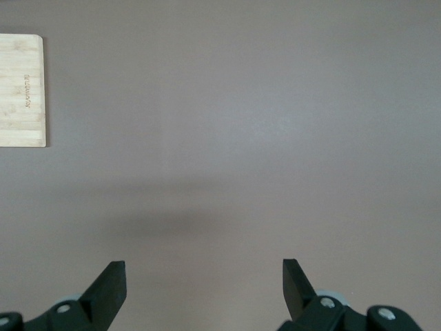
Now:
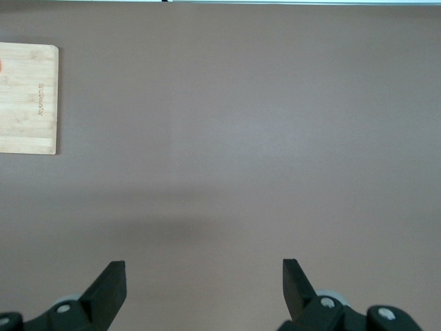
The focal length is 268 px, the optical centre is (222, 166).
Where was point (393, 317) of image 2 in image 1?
on the gripper
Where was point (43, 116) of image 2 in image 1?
[31, 108]
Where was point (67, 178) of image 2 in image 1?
[58, 170]
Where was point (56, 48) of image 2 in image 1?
[40, 38]
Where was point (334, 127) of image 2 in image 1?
[326, 111]
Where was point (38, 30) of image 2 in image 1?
[20, 19]
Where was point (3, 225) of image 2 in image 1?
out of view
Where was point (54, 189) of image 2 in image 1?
[46, 181]
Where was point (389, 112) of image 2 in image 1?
[382, 94]
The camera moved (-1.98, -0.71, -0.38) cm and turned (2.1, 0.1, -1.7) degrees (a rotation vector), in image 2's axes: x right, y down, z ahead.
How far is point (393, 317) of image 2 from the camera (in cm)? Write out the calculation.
Match in image 1: it moves with the camera, so can't triangulate
Depth ≈ 9.1 cm
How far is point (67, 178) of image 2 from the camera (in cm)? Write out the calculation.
Match in image 1: (58, 170)
Lens distortion: small
Corrected for the turn = (58, 170) rotated by (-2.1, -0.1, 1.7) degrees = (57, 175)
Disparity in x = 57 − 67 = -10 px
Pixels from centre = 57 − 222 = -165 px
Depth = (focal length × move right − pixels from centre × move ahead) ÷ disparity = (268 × (-1.98) − (-165) × (-0.38)) ÷ (-10) = (-530.64 − 62.7) ÷ (-10) = -593.34 ÷ (-10) = 59.3 cm
